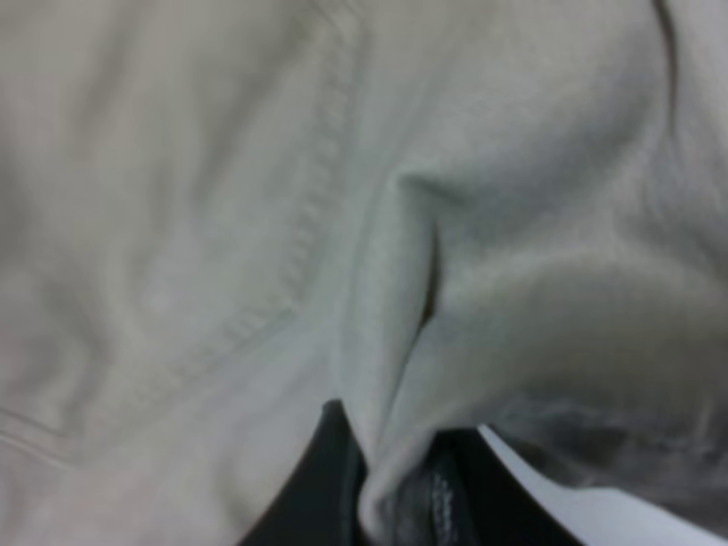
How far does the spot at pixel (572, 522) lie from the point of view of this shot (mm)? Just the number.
223
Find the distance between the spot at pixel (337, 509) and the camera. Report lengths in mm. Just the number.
83
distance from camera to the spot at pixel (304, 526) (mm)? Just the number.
80
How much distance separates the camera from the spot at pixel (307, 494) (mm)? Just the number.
87
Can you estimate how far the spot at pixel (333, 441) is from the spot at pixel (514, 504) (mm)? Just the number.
28
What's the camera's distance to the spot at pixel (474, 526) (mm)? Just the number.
80
